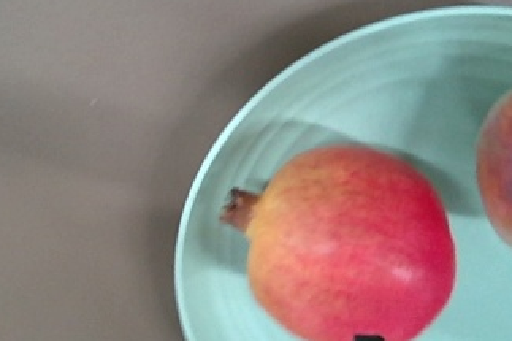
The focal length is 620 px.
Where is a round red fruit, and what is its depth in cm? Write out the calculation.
Pixel: (354, 246)
Edge pixels: (253, 291), (444, 210)
Size in pixels = √((444 - 253)² + (291 - 210)²) = 207 px
Actual size ≈ 7.5 cm
Depth = focal length × actual size / size in pixels = 620 × 7.5 / 207 = 22.5 cm
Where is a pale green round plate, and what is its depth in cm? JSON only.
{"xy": [341, 83], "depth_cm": 25.0}
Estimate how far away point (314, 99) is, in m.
0.252
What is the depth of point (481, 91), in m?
0.252
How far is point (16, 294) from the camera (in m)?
0.301
